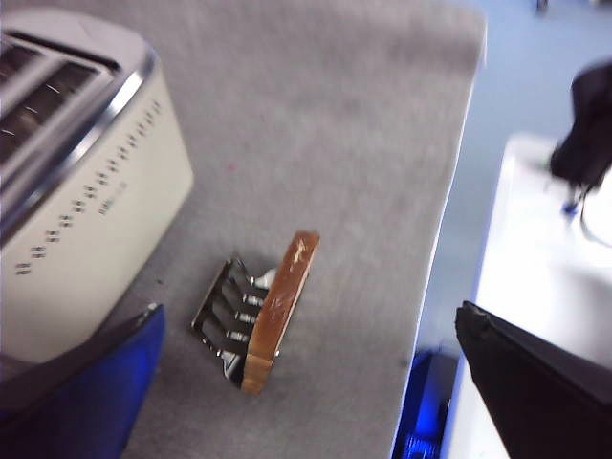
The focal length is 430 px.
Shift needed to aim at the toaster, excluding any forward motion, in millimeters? To face the toaster head-on, the hand should translate 156 mm to the left and 0 mm up.
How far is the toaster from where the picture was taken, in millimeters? In camera coordinates, the toaster has a depth of 316 mm.
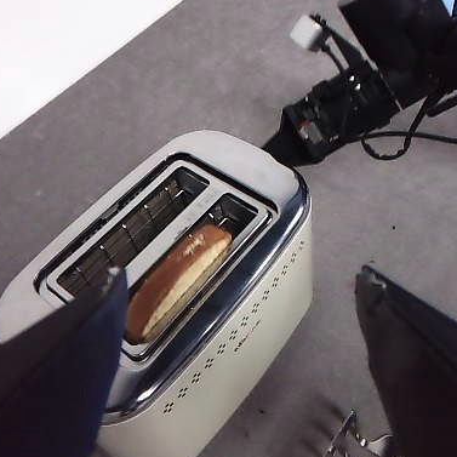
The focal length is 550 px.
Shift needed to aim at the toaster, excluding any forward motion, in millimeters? To face the toaster head-on, the hand should translate 42 mm to the left and 191 mm down.
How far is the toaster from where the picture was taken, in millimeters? In camera coordinates, the toaster has a depth of 375 mm.
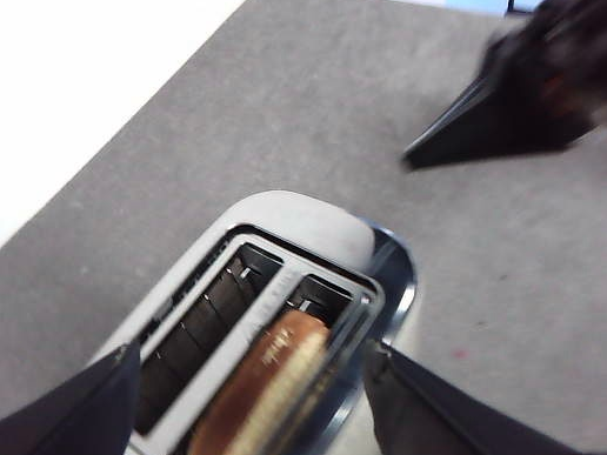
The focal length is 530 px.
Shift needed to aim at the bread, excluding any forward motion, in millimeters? To face the bread head-on, the hand should translate 7 mm to the left and 116 mm down.
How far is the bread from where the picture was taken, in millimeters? In camera coordinates, the bread has a depth of 286 mm.
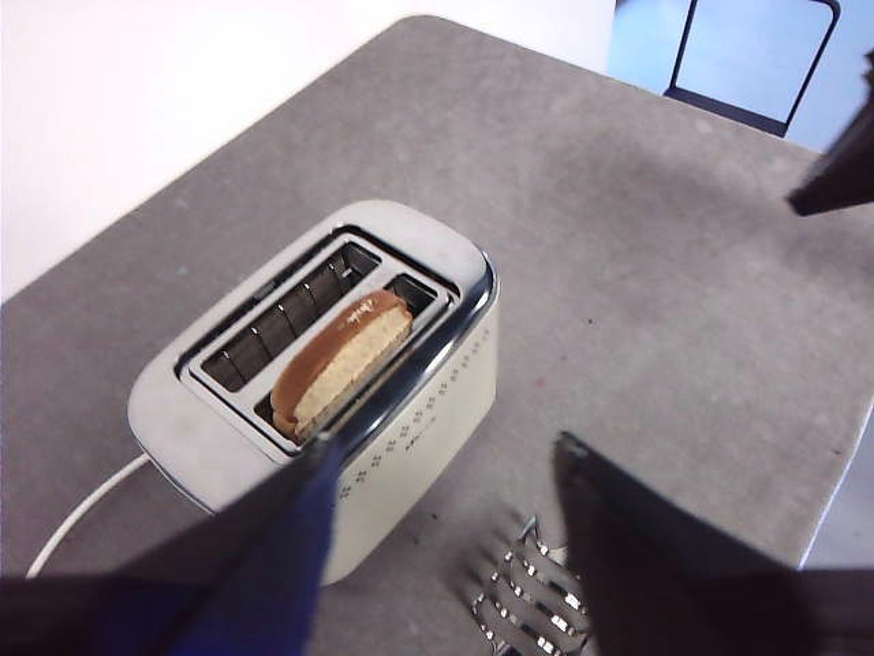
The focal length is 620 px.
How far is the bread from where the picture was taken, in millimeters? In camera coordinates, the bread has a depth of 368 mm.
